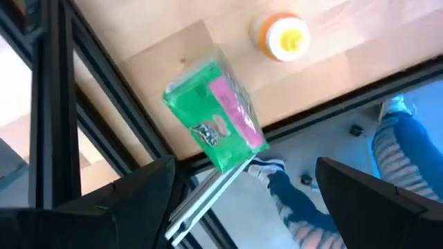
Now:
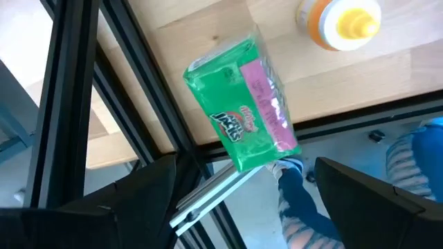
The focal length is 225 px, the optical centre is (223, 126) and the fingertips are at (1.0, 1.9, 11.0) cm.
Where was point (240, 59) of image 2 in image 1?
[207, 78]
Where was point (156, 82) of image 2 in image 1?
[133, 108]
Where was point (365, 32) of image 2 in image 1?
[297, 47]
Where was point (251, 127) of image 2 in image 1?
[225, 132]
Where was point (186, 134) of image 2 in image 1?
[167, 151]
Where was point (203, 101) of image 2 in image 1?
[182, 116]
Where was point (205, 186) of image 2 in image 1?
[192, 196]
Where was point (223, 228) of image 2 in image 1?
[215, 237]
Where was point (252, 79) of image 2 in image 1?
[220, 92]
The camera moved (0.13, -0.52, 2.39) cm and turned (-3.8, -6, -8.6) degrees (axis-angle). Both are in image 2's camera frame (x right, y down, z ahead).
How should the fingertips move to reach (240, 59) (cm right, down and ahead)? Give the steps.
In image 1: (207, 78)
Lens distortion: small
With the camera's turn undone = (207, 78) rotated by (3.8, 6, 8.6) degrees = (239, 62)
Shift in y = 62 - 59 = 3 px, too small to triangulate
Depth: about 10.7 cm
Right of the camera = (x - centre x) * depth / focal length = (240 - 223) * 10.7 / 225 = 0.8 cm
Down from the camera = (y - centre y) * depth / focal length = (59 - 126) * 10.7 / 225 = -3.2 cm
Offset = (right, down, depth) - fingertips = (0.8, -3.2, 10.7) - (1.0, 1.9, 11.0) = (-0.2, -5.1, -0.3) cm
Is that point where the fingertips would close? no
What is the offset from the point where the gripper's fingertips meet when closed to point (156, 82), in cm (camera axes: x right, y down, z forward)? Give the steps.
In image 1: (133, 108)
Lens distortion: small
With the camera's turn undone = (133, 108) rotated by (3.8, 6, 8.6) degrees = (163, 83)
Shift in x = 163 - 156 = 7 px, too small to triangulate
Depth: about 23.6 cm
Right of the camera = (x - centre x) * depth / focal length = (156 - 223) * 23.6 / 225 = -7.0 cm
Down from the camera = (y - centre y) * depth / focal length = (82 - 126) * 23.6 / 225 = -4.6 cm
Offset = (right, down, depth) - fingertips = (-7.0, -4.6, 23.6) - (1.0, 1.9, 11.0) = (-8.0, -6.5, 12.6) cm
Is that point where the fingertips would close? no
